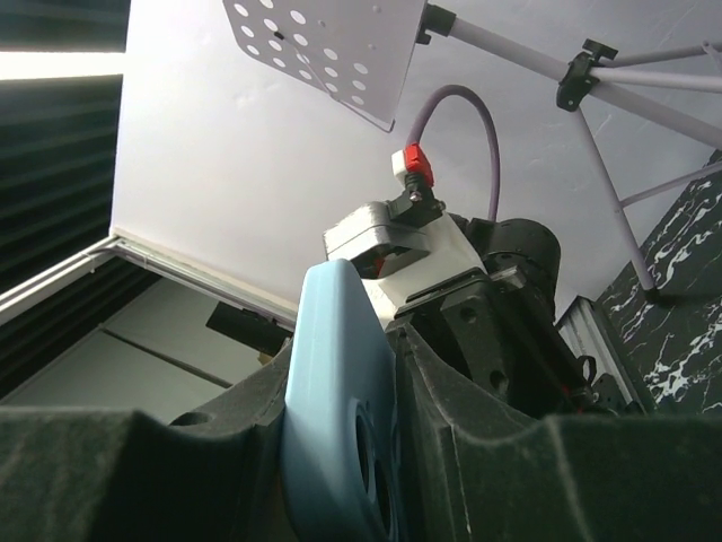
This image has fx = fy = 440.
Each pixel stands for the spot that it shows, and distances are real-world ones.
Euclidean pixel (x=6, y=116)–pixel (x=107, y=18): 73.3 cm
camera-to-pixel (x=107, y=18) distance: 228.9 cm
closer to camera (pixel (x=203, y=121) vs pixel (x=529, y=359)): pixel (x=529, y=359)
camera depth of pixel (x=362, y=47): 52.1 cm
camera depth of pixel (x=646, y=290): 59.8 cm
pixel (x=6, y=116) to pixel (x=237, y=297) depth separation: 109.6 cm
